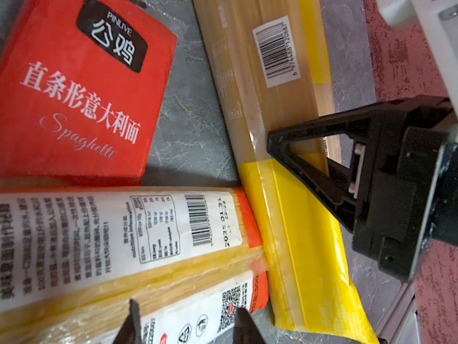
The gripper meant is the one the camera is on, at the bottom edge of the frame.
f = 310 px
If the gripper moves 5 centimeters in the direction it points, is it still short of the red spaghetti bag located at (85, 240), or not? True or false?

False.

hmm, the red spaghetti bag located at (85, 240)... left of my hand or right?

Left.

